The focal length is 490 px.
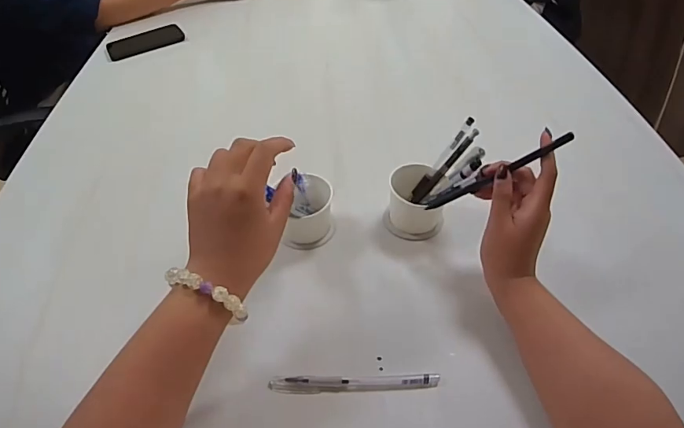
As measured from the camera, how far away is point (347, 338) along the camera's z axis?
44.3cm

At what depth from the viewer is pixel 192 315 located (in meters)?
0.332

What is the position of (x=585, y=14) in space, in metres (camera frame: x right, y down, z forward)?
(0.943, -0.688, 1.547)

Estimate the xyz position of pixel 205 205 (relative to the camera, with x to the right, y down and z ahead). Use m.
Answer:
(-0.103, -0.005, 0.361)

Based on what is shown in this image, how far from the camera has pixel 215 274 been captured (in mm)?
348

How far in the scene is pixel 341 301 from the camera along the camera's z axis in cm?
47.1

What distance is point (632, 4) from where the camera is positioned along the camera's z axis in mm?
1361

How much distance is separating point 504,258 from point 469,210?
161 mm

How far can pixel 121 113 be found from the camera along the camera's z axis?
0.683 meters

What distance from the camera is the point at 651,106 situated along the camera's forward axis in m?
1.476

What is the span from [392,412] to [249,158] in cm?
24.6

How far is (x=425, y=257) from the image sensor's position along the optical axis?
515 millimetres

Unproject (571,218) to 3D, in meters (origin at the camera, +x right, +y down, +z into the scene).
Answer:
(0.255, 0.018, 0.500)

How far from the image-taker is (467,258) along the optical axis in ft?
1.687
